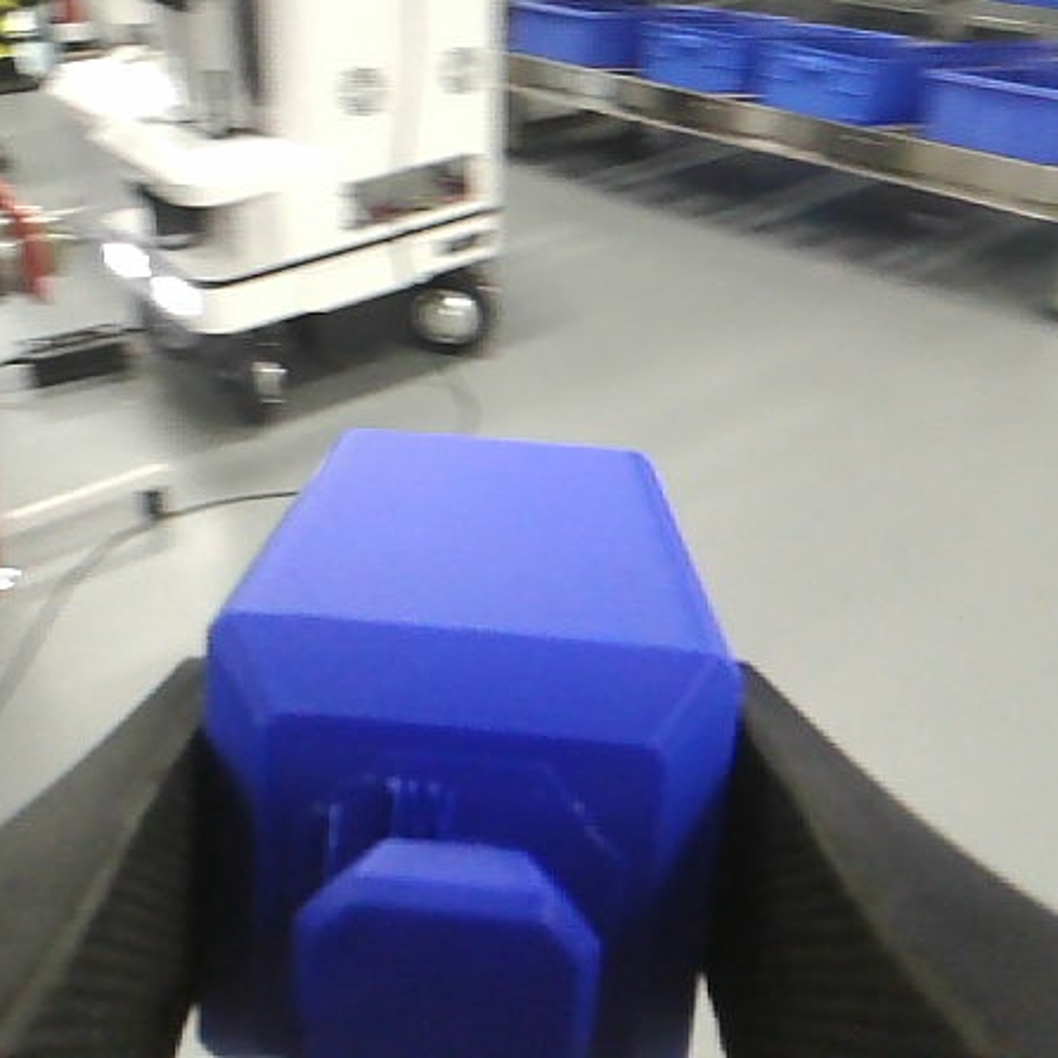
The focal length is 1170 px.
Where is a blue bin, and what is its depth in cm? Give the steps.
Location: (467, 666)
Opposite edges: (211, 743), (732, 747)
Span in pixels = √((732 - 211)² + (747 - 743)²) = 521 px
Physical span ≈ 4.5 cm
Distance = focal length · physical span / span in pixels = 1170 · 4.5 / 521 = 10.1 cm
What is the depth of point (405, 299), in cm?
267.7
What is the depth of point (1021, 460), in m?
2.158
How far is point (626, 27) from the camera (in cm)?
344.0
